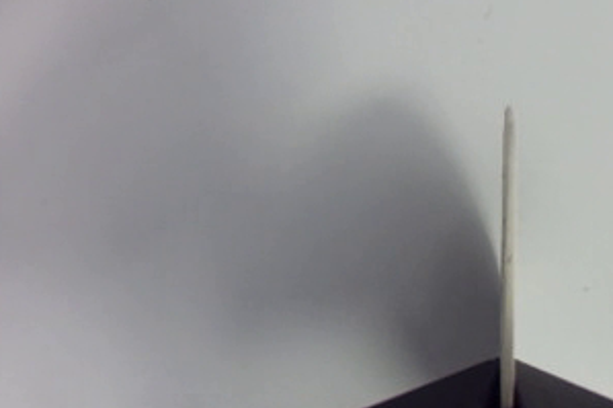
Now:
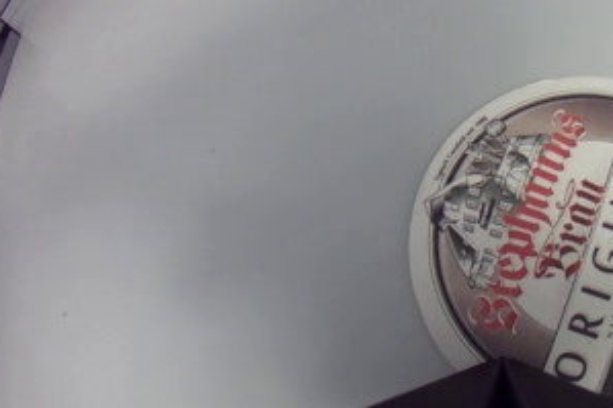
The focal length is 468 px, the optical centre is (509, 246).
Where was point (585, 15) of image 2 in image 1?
[290, 44]
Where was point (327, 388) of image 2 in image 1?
[143, 367]
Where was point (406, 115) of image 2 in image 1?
[167, 153]
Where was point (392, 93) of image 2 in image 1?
[156, 137]
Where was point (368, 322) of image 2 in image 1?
[160, 311]
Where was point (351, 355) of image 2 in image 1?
[154, 338]
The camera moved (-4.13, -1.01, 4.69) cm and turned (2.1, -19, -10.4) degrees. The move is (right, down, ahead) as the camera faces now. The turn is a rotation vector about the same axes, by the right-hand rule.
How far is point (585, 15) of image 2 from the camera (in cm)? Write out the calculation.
In image 1: (290, 44)
Lens distortion: too large to triangulate
Depth by eye ≈ 14.1 cm
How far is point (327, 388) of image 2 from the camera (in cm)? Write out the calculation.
In image 1: (143, 367)
Lens distortion: too large to triangulate
Depth by eye ≈ 11.8 cm
